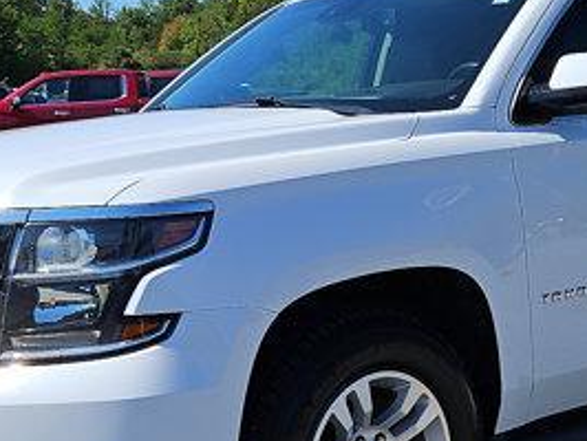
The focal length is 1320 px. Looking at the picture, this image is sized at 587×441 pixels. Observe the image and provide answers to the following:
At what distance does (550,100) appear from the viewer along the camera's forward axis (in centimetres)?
396

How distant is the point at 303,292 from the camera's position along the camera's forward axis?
341 cm

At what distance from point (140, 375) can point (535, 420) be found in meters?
1.41

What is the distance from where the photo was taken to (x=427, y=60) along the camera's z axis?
172 inches

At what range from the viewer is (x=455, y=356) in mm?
3750

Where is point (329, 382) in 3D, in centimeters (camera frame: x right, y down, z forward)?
(10, 43, 346)

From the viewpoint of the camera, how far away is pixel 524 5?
14.0 feet

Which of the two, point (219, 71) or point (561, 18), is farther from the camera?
point (219, 71)

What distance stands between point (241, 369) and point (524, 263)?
1.01m

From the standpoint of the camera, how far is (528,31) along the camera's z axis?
13.7 ft

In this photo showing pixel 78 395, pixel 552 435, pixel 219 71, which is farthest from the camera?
pixel 219 71

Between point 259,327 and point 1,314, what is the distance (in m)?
0.63

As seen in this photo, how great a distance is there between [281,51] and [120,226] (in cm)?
183

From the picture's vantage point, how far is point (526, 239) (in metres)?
3.87

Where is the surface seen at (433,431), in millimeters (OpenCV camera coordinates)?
(398, 600, 3727)

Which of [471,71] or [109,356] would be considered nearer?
[109,356]

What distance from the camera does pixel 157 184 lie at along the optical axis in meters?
3.31

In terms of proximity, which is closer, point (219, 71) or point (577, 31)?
point (577, 31)

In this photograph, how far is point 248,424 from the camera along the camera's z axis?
134 inches

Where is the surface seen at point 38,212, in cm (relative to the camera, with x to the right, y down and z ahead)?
(-62, -2, 329)

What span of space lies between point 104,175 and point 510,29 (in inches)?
58.3

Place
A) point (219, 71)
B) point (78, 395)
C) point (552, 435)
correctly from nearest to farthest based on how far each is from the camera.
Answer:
point (78, 395) → point (552, 435) → point (219, 71)

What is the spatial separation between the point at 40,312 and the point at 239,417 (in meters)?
0.55
